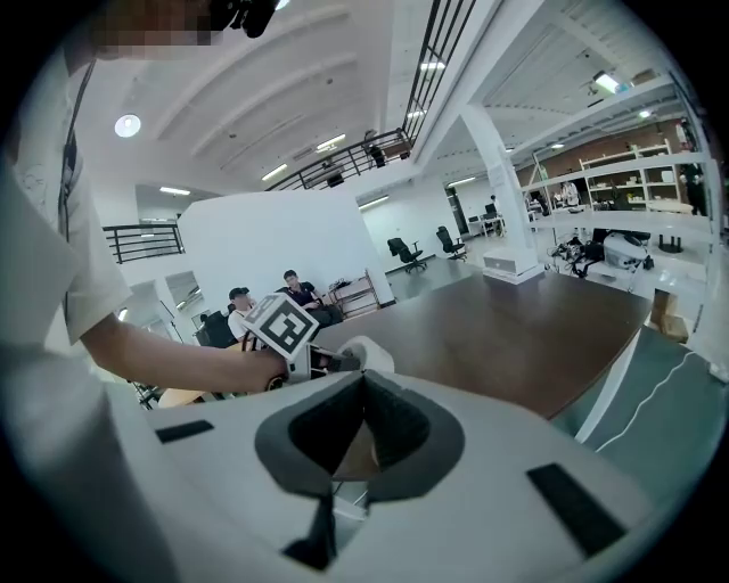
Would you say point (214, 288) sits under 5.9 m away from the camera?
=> yep
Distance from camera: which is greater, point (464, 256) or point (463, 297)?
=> point (464, 256)
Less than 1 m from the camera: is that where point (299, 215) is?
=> nope
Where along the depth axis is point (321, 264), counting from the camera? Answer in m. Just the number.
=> 2.86
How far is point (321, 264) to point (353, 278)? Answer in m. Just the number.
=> 0.59
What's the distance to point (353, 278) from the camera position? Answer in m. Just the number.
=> 2.94
